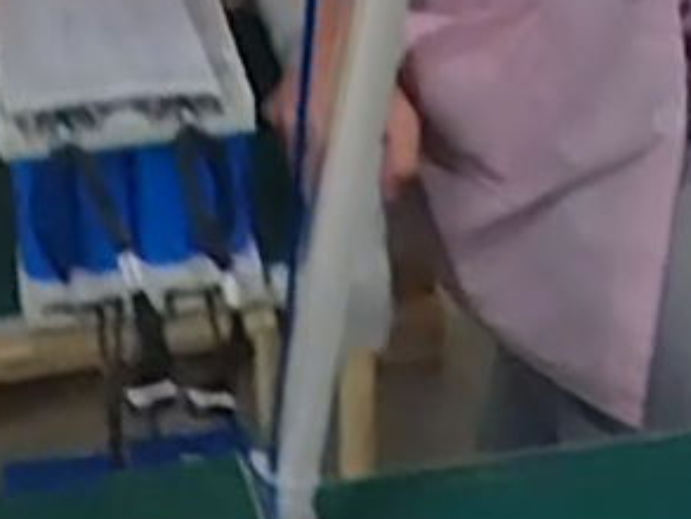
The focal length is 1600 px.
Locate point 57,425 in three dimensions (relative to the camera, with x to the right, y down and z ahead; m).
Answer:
(-0.360, 0.209, 1.984)

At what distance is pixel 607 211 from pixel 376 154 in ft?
0.56

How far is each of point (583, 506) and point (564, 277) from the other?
0.575 feet

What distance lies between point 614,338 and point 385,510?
221 millimetres

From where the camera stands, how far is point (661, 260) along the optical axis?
1.14 meters

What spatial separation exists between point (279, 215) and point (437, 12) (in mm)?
172

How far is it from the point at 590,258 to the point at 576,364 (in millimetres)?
76

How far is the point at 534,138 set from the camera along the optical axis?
3.591 ft

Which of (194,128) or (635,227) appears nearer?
(194,128)

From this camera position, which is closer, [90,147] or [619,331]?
[90,147]

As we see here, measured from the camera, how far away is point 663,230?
114.3cm

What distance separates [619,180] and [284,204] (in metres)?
0.23

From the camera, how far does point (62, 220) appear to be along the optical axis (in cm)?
106.2

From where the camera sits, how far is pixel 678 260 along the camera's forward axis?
45.93 inches

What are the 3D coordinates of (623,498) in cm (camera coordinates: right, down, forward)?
(17.8, 15.4, 104.7)

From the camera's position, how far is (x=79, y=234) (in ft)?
3.51

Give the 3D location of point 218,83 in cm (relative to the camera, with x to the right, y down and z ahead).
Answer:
(-8.5, -11.7, 106.1)

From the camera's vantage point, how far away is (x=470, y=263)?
3.797 feet

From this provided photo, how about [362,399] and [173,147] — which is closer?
[173,147]

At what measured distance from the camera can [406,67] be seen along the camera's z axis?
3.570 feet

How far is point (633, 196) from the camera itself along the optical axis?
3.711 feet
